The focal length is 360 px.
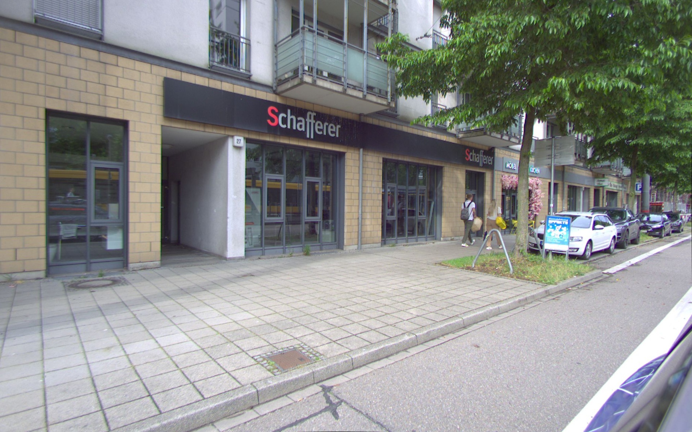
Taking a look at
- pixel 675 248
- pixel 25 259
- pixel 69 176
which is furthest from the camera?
pixel 675 248

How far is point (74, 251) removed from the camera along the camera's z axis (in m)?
7.06

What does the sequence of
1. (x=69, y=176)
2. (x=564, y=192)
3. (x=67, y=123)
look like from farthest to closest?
(x=564, y=192), (x=69, y=176), (x=67, y=123)

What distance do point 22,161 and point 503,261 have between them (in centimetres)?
1030

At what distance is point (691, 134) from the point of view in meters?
16.9

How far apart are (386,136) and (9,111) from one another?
9306 mm

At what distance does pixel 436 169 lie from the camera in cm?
1480

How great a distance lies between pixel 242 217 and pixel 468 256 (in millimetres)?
6251

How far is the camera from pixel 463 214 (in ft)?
42.8

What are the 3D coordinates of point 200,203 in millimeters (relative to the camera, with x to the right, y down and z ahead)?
(-3996, -229, 10185)

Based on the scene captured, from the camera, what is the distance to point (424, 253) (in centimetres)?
1062

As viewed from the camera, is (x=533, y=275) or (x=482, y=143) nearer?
(x=533, y=275)

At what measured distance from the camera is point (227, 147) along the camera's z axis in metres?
8.74

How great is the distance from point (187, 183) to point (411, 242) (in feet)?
26.3

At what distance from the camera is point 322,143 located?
34.2 feet

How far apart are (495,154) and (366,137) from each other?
8.57m

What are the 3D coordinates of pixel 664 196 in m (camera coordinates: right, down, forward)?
(36.76, -1.68, 40.76)

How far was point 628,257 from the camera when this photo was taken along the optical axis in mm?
11764

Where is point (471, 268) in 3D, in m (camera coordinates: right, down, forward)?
(3.12, 1.29, 8.56)

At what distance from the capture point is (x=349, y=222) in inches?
441

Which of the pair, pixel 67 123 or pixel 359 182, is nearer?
pixel 67 123

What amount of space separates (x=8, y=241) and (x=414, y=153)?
11120mm
